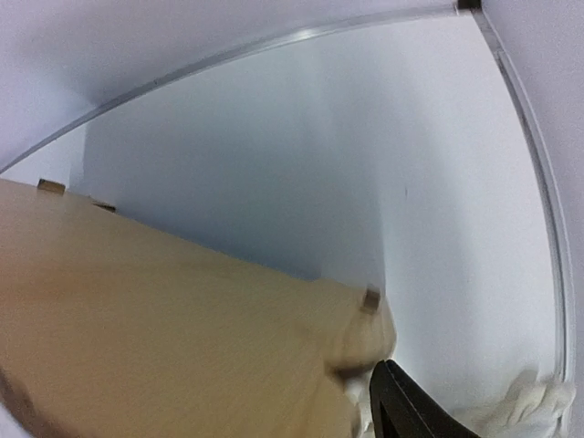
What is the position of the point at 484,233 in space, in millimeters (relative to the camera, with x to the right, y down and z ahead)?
(180, 12, 246)

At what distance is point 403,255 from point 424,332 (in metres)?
0.074

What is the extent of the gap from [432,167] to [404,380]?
0.769ft

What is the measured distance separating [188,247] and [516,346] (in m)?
0.333

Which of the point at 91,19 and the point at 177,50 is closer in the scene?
the point at 91,19

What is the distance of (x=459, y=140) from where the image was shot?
26.1cm

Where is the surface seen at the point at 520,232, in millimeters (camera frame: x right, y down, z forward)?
(218, 12, 235)

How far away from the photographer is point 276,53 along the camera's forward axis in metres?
0.324

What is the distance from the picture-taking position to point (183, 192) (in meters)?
0.331

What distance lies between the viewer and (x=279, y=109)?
12.35 inches

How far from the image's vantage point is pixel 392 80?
28.5cm

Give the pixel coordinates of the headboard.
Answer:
(164, 310)

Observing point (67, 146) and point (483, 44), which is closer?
point (483, 44)

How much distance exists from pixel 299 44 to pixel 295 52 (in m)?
0.013

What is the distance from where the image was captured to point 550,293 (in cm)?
21.8

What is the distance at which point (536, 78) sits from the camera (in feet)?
0.758

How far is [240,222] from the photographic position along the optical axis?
309 mm
